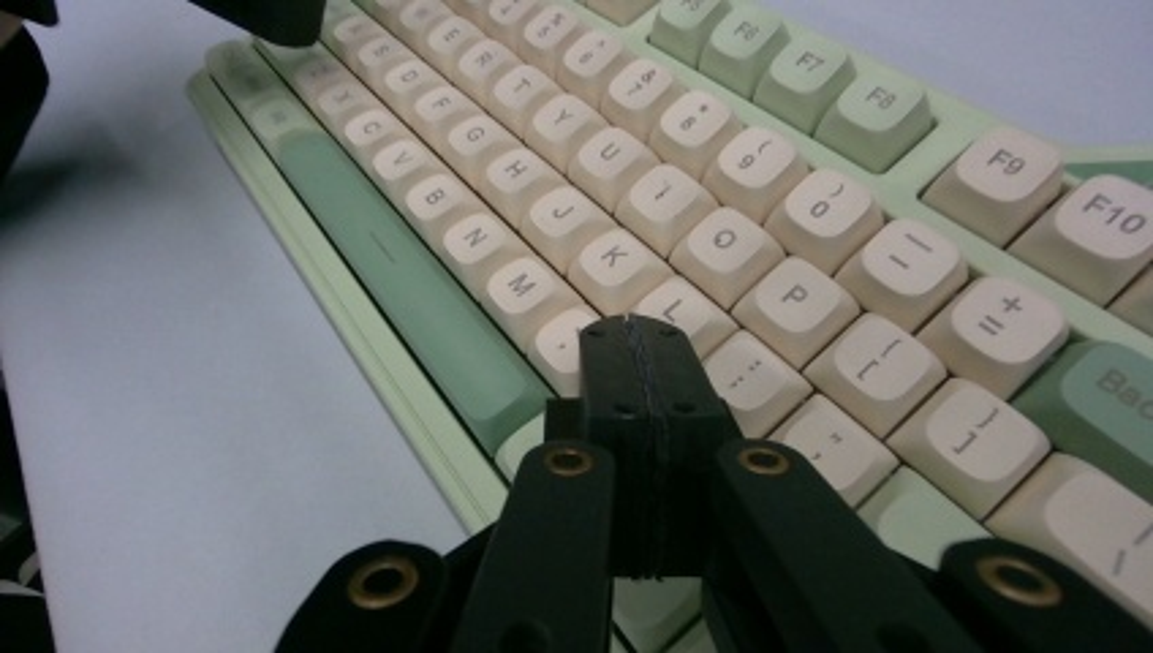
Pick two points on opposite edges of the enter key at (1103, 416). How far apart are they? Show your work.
Physical span ≈ 1.9 cm
Endpoints: (1081, 455), (1139, 354)
Span in the image = sqrt((1139 - 1081)^2 + (455 - 354)^2) = 116 px
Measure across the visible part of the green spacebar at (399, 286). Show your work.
Physical span ≈ 1.7 cm
Endpoints: (379, 304), (433, 259)
Span in the image = sqrt((433 - 379)^2 + (304 - 259)^2) = 70 px
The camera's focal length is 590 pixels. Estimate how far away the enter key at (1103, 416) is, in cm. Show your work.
Depth = focal length * physical span / span in the image = 590 * 1.9 / 116 = 9.7 cm
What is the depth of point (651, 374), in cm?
8.0
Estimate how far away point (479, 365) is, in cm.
12.4
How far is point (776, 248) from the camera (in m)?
0.122
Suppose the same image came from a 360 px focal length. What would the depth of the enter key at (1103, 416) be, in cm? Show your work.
Depth = focal length * physical span / span in the image = 360 * 1.9 / 116 = 5.9 cm
